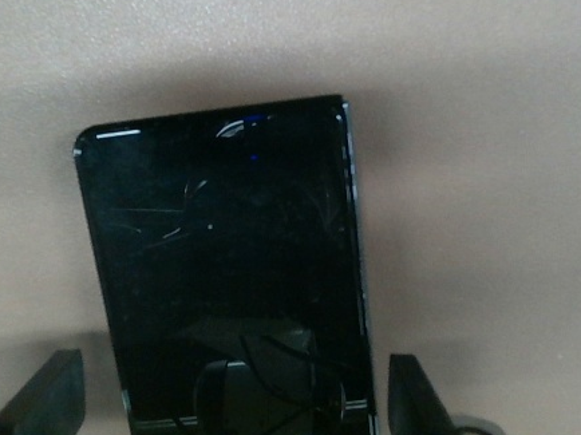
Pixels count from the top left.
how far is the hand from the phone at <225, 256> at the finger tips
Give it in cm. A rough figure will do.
5 centimeters

